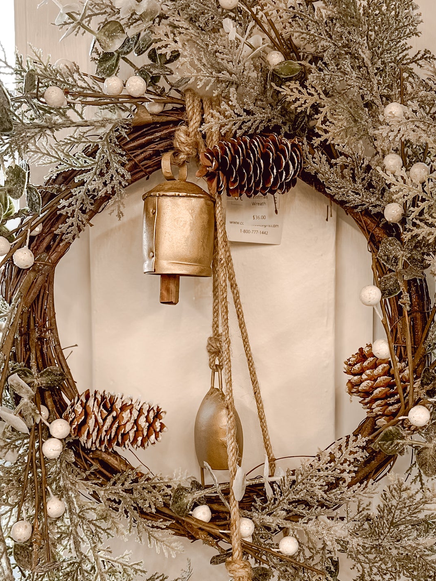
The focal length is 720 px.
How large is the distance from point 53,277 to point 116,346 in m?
0.11

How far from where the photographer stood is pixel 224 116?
76cm

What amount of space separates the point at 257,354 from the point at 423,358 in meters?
0.20

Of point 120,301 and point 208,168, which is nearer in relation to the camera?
point 208,168

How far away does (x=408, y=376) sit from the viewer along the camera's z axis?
729 millimetres

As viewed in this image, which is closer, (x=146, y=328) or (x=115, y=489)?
(x=115, y=489)

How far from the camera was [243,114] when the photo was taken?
30.2 inches

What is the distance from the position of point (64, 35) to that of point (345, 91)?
298 mm

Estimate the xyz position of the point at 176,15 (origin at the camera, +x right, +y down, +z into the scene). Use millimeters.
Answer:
(-42, -273, 754)

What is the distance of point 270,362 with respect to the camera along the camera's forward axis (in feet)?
2.82

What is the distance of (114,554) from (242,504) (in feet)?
0.69

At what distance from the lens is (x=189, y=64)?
75 cm

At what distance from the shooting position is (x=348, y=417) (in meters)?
0.87

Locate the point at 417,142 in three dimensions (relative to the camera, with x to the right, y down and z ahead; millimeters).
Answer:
(193, -142, 711)

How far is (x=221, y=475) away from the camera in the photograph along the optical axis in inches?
31.7

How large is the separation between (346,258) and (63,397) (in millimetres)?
374

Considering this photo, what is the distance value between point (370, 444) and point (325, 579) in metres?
0.15

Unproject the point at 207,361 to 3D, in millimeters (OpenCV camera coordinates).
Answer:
(-13, 86, 858)

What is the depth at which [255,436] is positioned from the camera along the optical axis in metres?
0.84

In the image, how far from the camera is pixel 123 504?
0.73 metres
